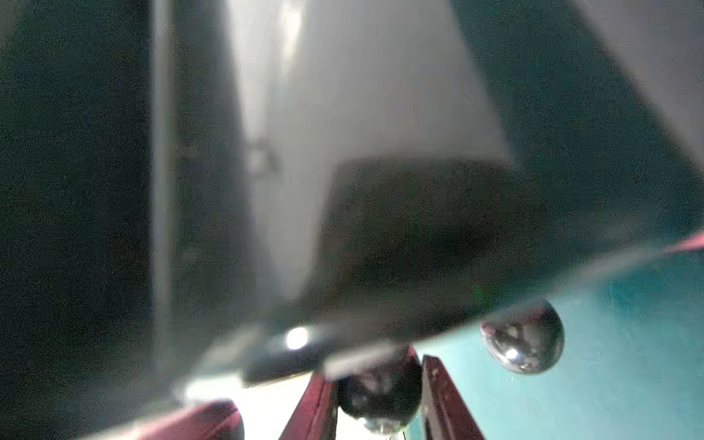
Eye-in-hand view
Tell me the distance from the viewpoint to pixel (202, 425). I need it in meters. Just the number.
0.089

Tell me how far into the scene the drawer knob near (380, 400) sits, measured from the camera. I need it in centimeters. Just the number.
8.6

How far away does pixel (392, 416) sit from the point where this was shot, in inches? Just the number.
3.4

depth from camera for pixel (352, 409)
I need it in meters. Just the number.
0.088

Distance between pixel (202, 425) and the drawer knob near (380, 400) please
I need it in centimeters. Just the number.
5.3

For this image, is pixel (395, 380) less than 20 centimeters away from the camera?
Yes.

